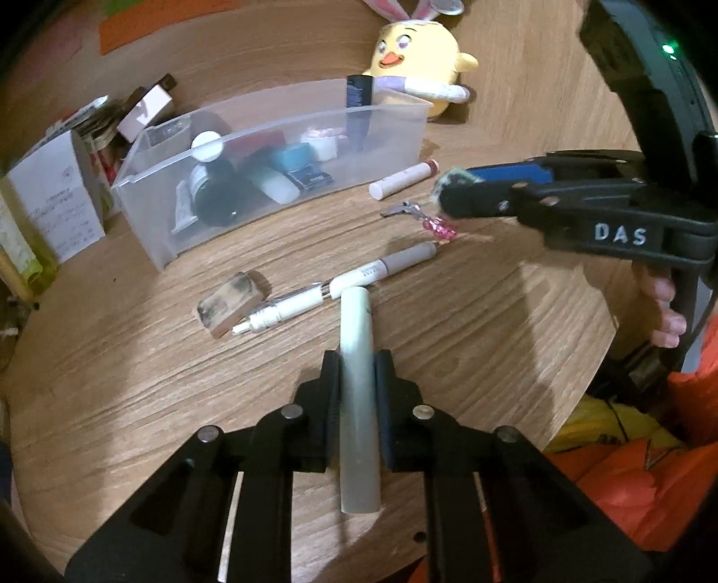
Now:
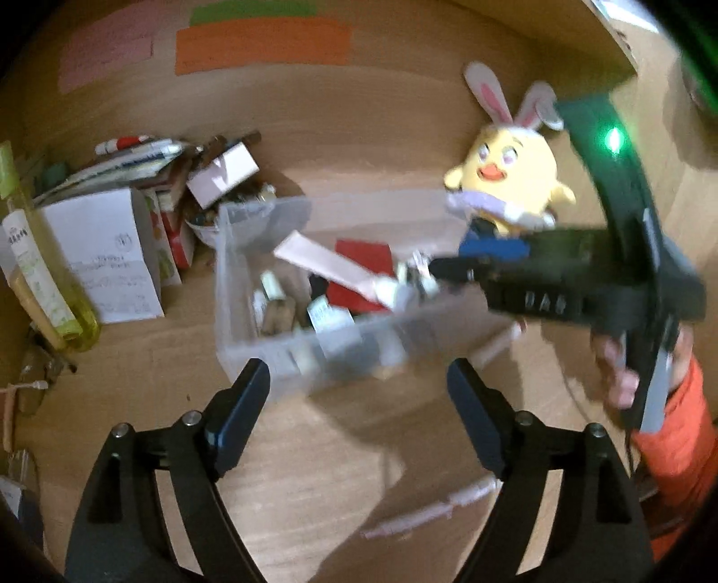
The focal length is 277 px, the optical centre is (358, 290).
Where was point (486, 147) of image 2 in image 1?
[383, 42]
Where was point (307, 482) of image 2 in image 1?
[196, 315]
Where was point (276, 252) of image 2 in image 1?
hidden
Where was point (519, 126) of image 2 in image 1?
[414, 19]
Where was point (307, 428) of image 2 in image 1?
[203, 268]
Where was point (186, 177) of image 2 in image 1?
[116, 123]
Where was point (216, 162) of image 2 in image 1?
[138, 104]
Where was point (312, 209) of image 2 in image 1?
[215, 114]
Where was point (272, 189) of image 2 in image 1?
[188, 114]
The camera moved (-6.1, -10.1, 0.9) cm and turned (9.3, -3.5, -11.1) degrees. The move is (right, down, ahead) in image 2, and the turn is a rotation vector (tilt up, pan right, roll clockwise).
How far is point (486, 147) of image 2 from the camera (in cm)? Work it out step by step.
In image 1: (383, 42)
Lens distortion: too large to triangulate
Depth by eye: about 32.6 cm
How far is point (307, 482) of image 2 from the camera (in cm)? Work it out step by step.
In image 1: (196, 315)
Lens distortion: too large to triangulate
Depth by eye: about 14.2 cm
